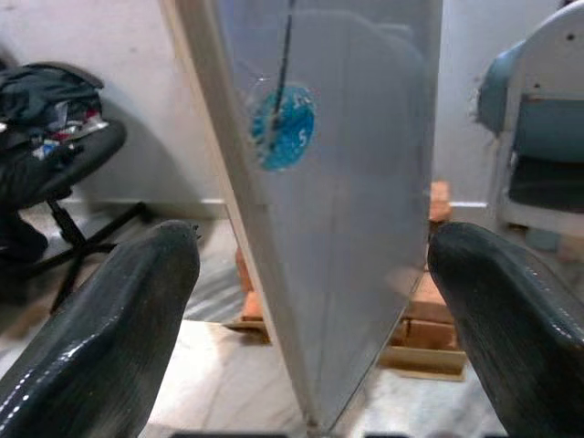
[request] how far the surface at (426, 407) from the surface at (442, 213)
Reply in plain English.
[reply] About 19.1 inches, straight-line.
[request] how far the surface at (275, 64) from the surface at (351, 119)
Reply in plain English.
[reply] About 5.6 inches, straight-line.
[request] how far the surface at (197, 423) from the surface at (507, 94)
Reply in plain English.
[reply] About 36.3 inches, straight-line.
[request] Of the surface at (536, 80) and the surface at (351, 119), which lies nearer to the camera? Reply in plain English.
[reply] The surface at (351, 119) is nearer the lens.
[request] Estimate the distance from the camera to the surface at (426, 407). Reply in plain English.
[reply] Looks like 31.4 inches.
[request] What's the depth of the surface at (197, 423) in this frame? Reply in plain English.
[reply] It's 33.7 inches away.
